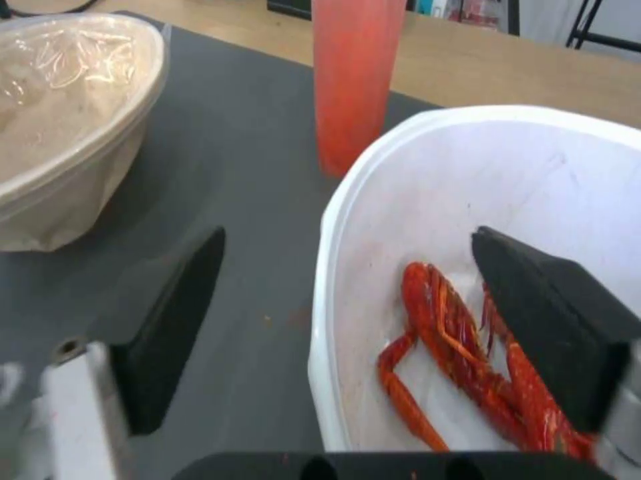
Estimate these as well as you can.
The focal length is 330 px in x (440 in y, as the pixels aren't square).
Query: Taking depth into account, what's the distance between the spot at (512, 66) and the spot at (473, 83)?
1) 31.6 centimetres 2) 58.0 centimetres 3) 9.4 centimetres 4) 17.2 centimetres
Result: 3)
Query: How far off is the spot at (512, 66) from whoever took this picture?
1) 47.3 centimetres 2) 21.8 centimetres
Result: 1)
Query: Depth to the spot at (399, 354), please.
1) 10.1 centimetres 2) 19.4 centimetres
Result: 2)
